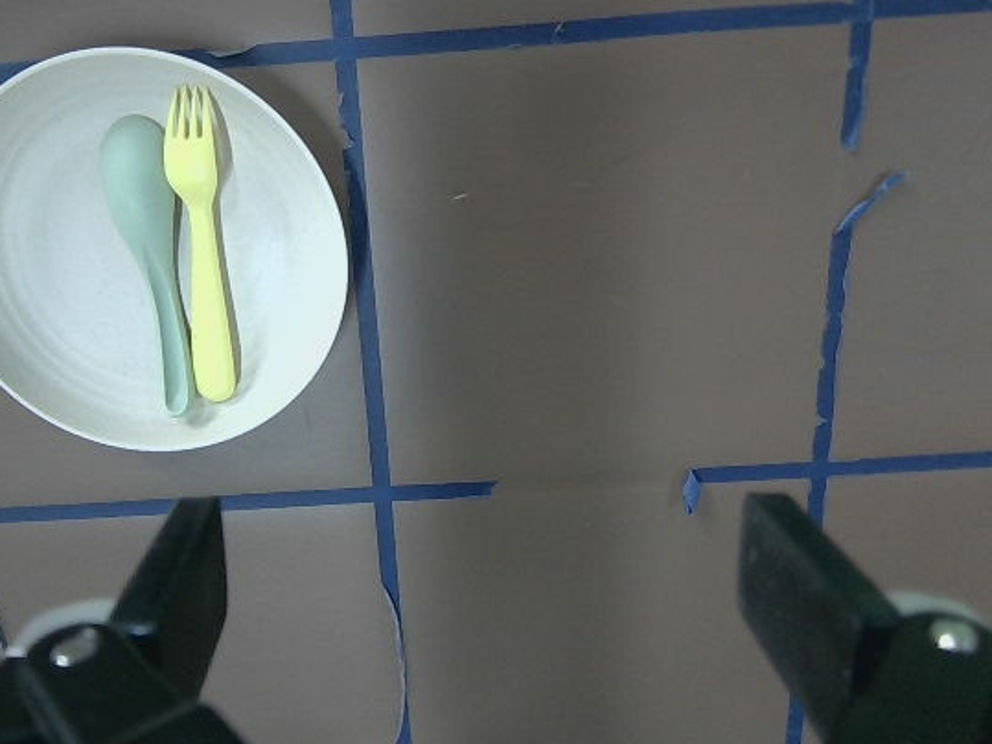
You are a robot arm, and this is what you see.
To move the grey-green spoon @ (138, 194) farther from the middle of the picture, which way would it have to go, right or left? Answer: left
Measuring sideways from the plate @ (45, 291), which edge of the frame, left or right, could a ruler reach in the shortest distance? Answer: left
